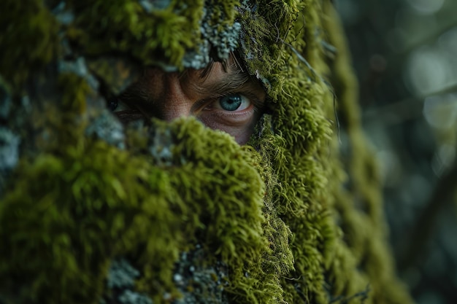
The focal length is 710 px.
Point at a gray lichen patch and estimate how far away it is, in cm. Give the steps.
Location: (107, 129)
Endpoints: (93, 119), (124, 143)
Span in pixels = √((124 - 93)² + (143 - 119)²) = 39 px
Actual span ≈ 2.5 cm
Distance = focal length · actual span / span in pixels = 710 · 2.5 / 39 = 45.5 cm
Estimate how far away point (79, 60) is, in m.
0.454
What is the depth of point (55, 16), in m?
0.452
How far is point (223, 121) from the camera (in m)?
0.551
